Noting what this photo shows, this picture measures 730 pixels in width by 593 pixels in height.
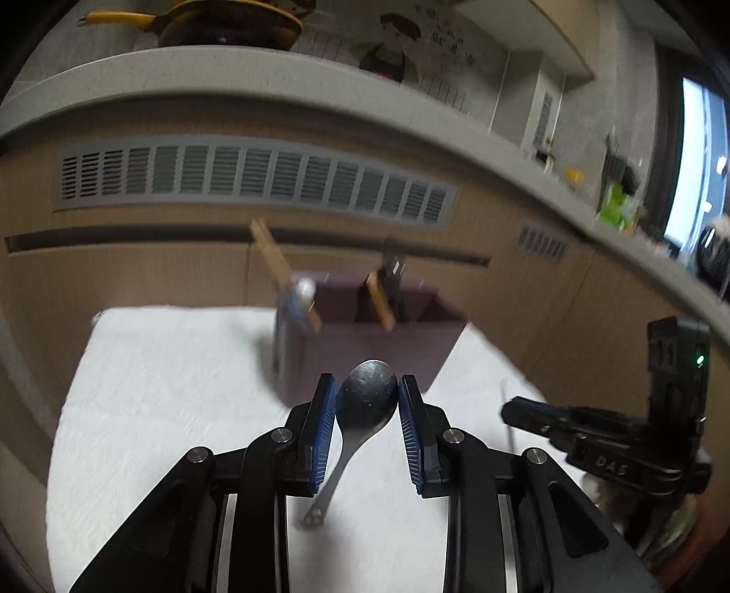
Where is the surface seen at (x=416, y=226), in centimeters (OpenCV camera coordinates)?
(7.6, -12.4, 40.8)

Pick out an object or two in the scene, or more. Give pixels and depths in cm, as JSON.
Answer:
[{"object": "dark metal spoon", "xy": [365, 402], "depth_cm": 11.7}, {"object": "white textured cloth", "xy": [174, 365], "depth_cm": 24.6}]

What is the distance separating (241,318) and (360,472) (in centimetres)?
24.6

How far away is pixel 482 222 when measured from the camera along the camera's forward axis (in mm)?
456

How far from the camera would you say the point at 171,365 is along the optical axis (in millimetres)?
245

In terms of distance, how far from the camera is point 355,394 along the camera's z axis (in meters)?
0.12

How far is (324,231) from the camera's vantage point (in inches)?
14.12

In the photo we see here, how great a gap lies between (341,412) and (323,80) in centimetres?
31.2

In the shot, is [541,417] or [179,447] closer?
[541,417]

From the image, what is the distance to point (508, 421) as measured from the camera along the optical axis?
0.574 feet

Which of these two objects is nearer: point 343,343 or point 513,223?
point 343,343

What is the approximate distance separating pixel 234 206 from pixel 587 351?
929 mm

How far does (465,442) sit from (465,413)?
267mm

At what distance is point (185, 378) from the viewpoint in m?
0.24

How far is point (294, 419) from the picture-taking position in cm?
9.1

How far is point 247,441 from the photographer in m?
0.21

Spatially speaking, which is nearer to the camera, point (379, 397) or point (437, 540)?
point (379, 397)

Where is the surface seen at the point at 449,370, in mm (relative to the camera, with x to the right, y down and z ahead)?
(116, 86, 375)
